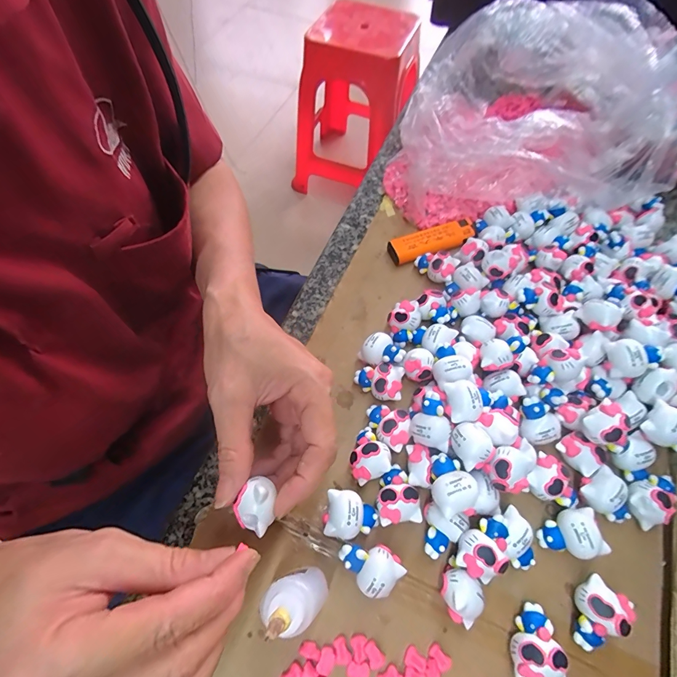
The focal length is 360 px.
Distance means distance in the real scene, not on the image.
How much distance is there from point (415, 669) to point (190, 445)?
250 millimetres

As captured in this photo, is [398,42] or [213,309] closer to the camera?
[213,309]

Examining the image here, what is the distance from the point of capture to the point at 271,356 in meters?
0.208

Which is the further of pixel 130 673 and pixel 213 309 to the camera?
pixel 213 309

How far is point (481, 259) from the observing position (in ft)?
1.005

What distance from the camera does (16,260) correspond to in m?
0.166

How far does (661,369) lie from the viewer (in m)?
0.248

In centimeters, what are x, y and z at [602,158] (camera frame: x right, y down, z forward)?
(23.6, -16.1, 32.5)

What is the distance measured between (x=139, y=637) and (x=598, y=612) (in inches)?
8.89

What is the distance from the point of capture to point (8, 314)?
0.554 feet

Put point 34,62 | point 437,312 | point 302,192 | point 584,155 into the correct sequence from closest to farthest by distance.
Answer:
point 34,62 → point 437,312 → point 584,155 → point 302,192

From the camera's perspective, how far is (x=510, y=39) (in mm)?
349

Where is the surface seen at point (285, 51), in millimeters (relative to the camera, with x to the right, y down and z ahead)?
(-247, -1347, 1707)

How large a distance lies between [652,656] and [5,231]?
1.293 feet

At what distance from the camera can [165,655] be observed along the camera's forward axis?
0.466 feet

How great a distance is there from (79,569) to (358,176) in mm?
1266

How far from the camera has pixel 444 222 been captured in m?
0.337

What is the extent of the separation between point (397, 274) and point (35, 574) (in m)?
0.293

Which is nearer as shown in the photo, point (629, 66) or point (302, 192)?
point (629, 66)

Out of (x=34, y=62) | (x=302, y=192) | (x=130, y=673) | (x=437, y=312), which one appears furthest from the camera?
(x=302, y=192)

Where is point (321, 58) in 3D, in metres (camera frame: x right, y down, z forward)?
(-0.048, -0.788, 1.025)

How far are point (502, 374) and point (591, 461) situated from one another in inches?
2.94

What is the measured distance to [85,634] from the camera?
129 millimetres
